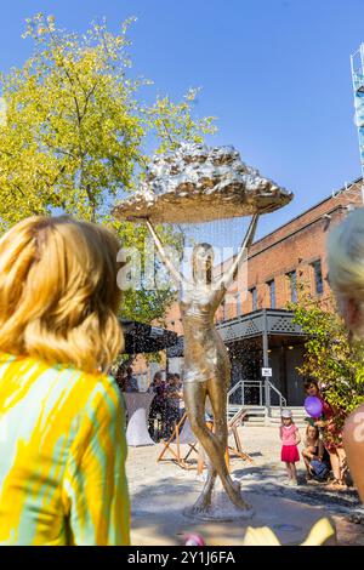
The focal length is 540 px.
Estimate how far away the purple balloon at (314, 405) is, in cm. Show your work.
Edge pixels: (313, 395), (313, 418)
Real size ~ 29.3 cm
Size in the image = 418 - 395 = 23 px
Distance = focal length * real size / size in the image = 540 * 29.3 / 23 = 687.9 cm
